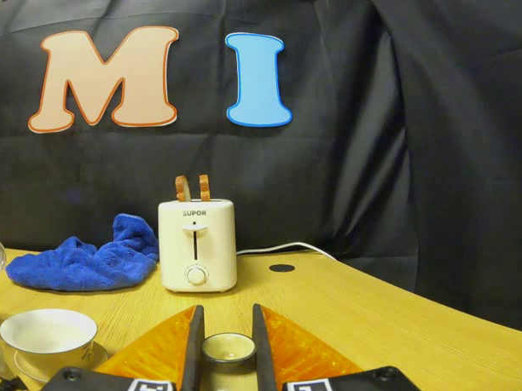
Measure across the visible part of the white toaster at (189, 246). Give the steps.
Physical size ≈ 12.9 cm
Opposite edges: (159, 248), (235, 244)
Size in the image = √((235 − 159)² + (248 − 244)²) = 76 px
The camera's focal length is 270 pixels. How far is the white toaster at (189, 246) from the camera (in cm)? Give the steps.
Depth = focal length × physical size / size in the image = 270 × 12.9 / 76 = 45.8 cm
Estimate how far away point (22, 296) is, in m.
0.32
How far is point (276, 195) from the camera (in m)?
0.68
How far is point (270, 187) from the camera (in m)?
0.67
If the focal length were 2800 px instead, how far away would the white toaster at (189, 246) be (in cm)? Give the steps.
Depth = focal length × physical size / size in the image = 2800 × 12.9 / 76 = 475.3 cm
